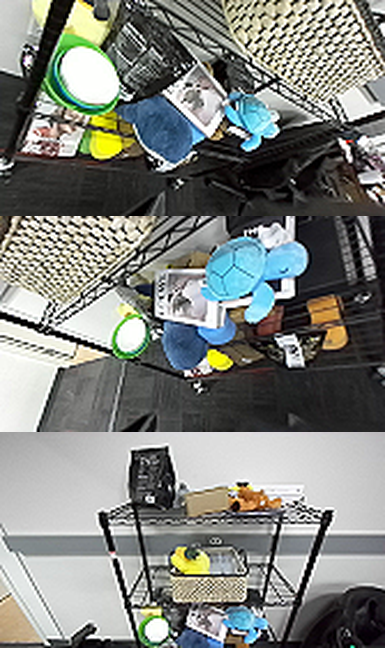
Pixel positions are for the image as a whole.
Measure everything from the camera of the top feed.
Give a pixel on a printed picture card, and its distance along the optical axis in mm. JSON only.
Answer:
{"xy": [196, 100], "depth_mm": 684}

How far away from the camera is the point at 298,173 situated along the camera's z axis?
1.20 m

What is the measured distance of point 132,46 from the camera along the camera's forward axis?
21.56 inches

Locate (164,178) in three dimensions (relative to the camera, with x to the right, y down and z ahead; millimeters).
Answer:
(-172, 425, 1358)

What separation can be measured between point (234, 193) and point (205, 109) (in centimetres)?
129.8

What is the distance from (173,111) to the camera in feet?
2.09

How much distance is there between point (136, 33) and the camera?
524 millimetres

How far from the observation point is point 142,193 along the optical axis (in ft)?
3.99

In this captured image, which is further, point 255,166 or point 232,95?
point 255,166

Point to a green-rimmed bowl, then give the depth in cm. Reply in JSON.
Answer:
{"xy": [86, 77], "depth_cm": 53.4}

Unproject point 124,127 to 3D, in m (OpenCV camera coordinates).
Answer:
(-0.270, 0.057, 0.854)

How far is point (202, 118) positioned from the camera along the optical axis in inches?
27.73

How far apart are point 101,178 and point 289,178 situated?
1.04 meters

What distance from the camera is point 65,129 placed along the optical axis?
77.7 cm

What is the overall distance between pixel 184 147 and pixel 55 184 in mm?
739

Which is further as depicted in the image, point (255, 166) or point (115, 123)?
point (255, 166)

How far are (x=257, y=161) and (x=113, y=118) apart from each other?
0.88 meters

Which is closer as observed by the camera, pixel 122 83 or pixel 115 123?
pixel 122 83

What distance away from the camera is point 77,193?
99.3cm
